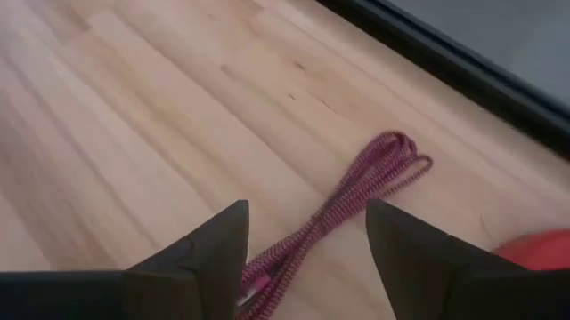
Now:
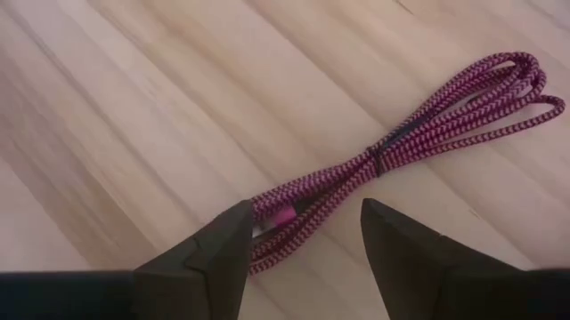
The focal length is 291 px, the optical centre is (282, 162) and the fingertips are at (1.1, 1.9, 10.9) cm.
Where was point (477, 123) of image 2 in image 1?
[382, 182]
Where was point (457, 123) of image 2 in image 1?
[371, 184]
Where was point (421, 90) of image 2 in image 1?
[342, 162]
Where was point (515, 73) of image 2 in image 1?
[397, 144]
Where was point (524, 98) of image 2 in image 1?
[408, 158]
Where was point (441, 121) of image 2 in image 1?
[360, 184]
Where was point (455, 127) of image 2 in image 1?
[370, 187]
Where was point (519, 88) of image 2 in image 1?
[403, 152]
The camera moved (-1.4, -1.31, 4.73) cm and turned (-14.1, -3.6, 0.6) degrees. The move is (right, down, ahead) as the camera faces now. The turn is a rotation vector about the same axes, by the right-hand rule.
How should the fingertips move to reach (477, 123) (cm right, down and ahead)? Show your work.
In image 1: (382, 182)
Lens distortion: small
With the camera's turn undone = (382, 182) rotated by (14.1, 3.6, -0.6) degrees = (404, 108)
Parallax in x = 404 - 477 = -73 px
Pixels from centre = 404 - 282 = 122 px
Depth = (focal length * move right - pixels from centre * move ahead) / parallax = (291 * (-1.4) - 122 * 4.73) / (-73) = (-407.4 - 577.06) / (-73) = -984.46 / (-73) = 13.5 cm
Right of the camera ≈ 9.2 cm
Down from the camera ≈ -1.8 cm
Offset = (right, down, depth) - fingertips = (9.2, -1.8, 13.5) - (1.1, 1.9, 10.9) = (8.1, -3.7, 2.6) cm
Between the fingers? no
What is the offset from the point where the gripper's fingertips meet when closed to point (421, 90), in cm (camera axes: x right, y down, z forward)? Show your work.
In image 1: (342, 162)
Lens distortion: small
With the camera's turn undone = (342, 162) rotated by (14.1, 3.6, -0.6) degrees = (363, 88)
Parallax in x = 363 - 421 = -58 px
Pixels from centre = 363 - 282 = 81 px
Depth = (focal length * move right - pixels from centre * move ahead) / parallax = (291 * (-1.4) - 81 * 4.73) / (-58) = (-407.4 - 383.13) / (-58) = -790.53 / (-58) = 13.6 cm
Right of the camera = (x - centre x) * depth / focal length = (421 - 282) * 13.6 / 291 = 6.5 cm
Down from the camera = (y - centre y) * depth / focal length = (90 - 162) * 13.6 / 291 = -3.4 cm
Offset = (right, down, depth) - fingertips = (6.5, -3.4, 13.6) - (1.1, 1.9, 10.9) = (5.4, -5.3, 2.7) cm
Between the fingers? no
